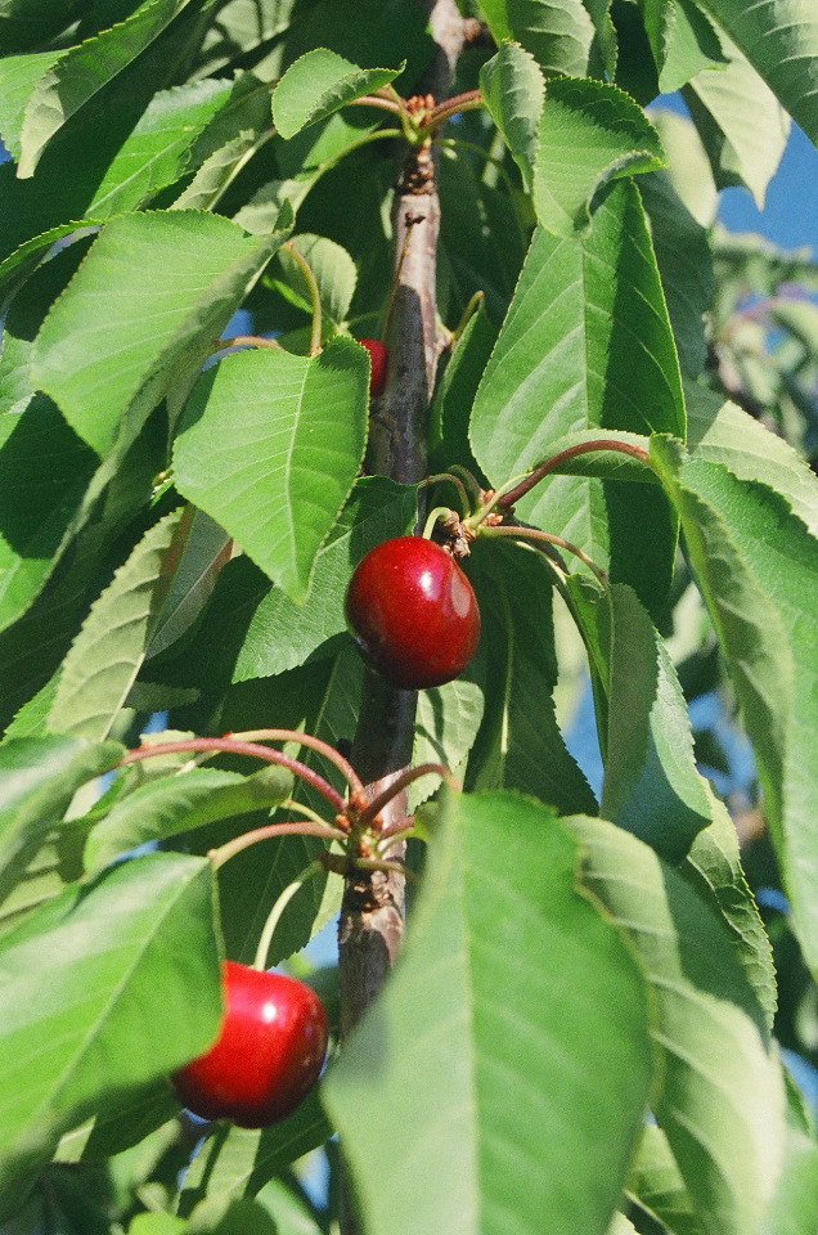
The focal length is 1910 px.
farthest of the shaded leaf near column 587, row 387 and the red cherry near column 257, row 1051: The shaded leaf
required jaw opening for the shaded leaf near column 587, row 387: 4 cm
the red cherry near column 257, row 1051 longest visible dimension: 2 cm
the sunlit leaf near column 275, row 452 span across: 3 cm
